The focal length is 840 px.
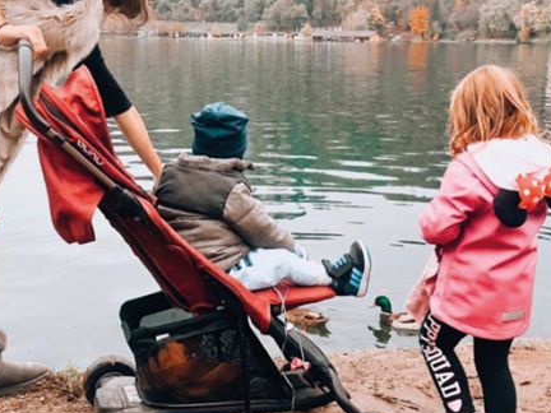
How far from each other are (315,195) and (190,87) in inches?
994

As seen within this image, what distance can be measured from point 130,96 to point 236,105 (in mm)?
5465

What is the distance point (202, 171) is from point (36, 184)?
9.92m

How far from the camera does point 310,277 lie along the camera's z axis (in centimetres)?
301

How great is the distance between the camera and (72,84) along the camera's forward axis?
2.80 m

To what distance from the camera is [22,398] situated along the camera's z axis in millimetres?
3466

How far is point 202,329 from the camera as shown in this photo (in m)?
2.97

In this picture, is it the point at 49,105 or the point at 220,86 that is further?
the point at 220,86

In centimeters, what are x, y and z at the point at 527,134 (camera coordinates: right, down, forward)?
(90, -26, 303)

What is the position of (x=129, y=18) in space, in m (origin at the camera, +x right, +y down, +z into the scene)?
(-0.55, -0.71, 3.11)

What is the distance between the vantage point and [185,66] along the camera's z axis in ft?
170

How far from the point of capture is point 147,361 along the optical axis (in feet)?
9.79

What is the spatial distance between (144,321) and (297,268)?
2.16ft

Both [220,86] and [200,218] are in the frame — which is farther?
[220,86]

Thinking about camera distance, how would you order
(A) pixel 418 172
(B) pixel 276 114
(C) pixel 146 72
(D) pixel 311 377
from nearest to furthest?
(D) pixel 311 377, (A) pixel 418 172, (B) pixel 276 114, (C) pixel 146 72

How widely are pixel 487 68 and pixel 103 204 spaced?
4.85ft

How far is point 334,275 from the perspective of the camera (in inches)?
120

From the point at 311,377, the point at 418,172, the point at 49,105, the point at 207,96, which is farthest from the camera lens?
the point at 207,96

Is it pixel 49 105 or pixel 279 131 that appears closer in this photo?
pixel 49 105

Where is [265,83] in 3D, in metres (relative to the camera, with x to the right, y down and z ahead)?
(-0.44, -5.71, 38.77)

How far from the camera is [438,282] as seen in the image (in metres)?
3.07

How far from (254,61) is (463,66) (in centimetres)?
1492

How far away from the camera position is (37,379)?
3.56 m
